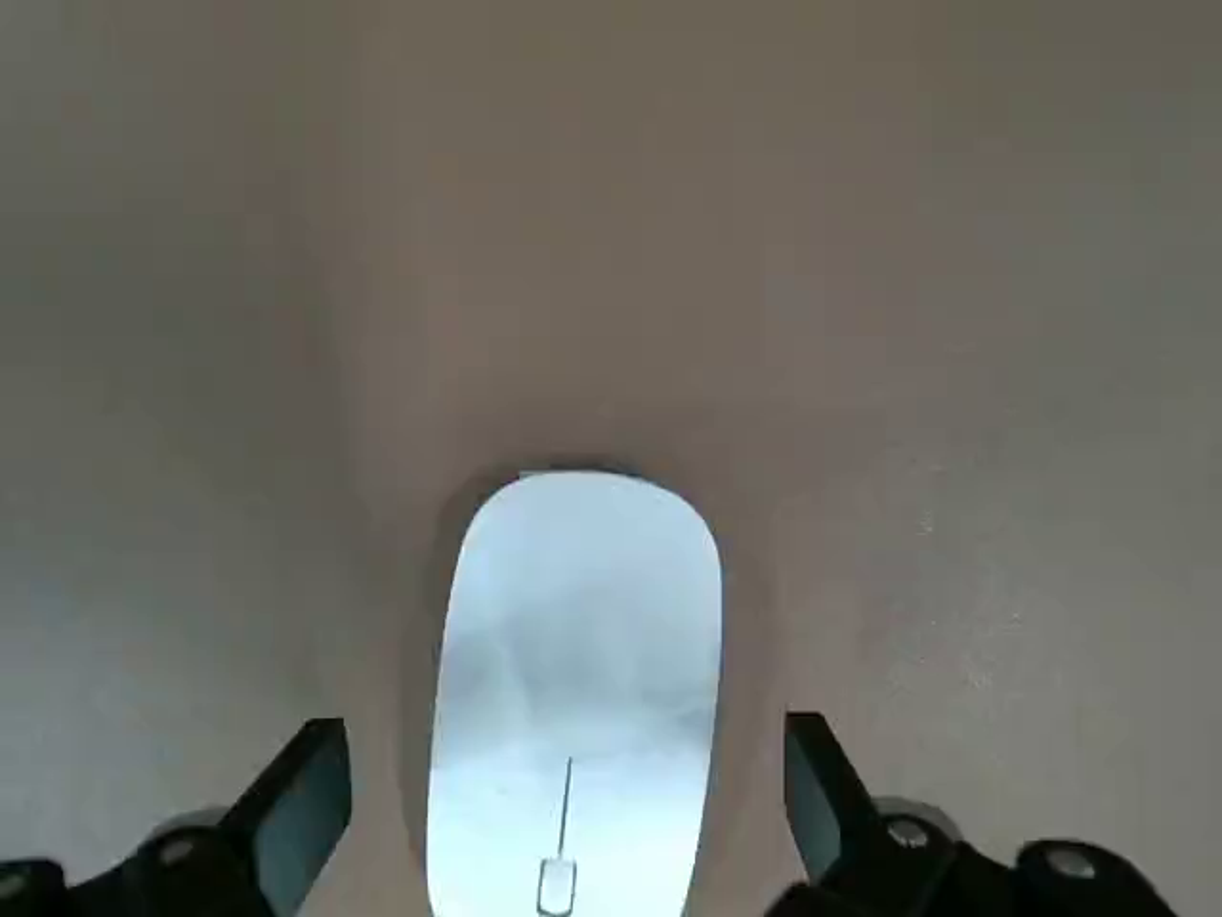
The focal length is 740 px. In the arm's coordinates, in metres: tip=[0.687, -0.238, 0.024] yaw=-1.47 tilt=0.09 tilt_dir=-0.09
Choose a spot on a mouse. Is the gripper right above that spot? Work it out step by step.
Mouse: at (569, 690)
Where the gripper would land: (573, 720)
Offset right in the image ≈ 0.000 m
Offset up in the image ≈ 0.007 m
Image right, in the arm's axes = (cos(yaw), sin(yaw)) = (cos(-1.47), sin(-1.47)) = (0.101, -0.995)
Image up, in the arm's axes = (-sin(yaw), cos(yaw)) = (0.995, 0.101)
Move = offset right × image right + offset up × image up = 0.000 × (0.101, -0.995) + 0.007 × (0.995, 0.101) = (0.007, 0.001) m
Goal = tip + move = (0.687, -0.238) + (0.007, 0.001) = (0.694, -0.237) m
Length of the move = √(0.007² + 0.001²) = 0.007 m
Lined up (within 0.02 m)? 0.007 < 0.02, so yes
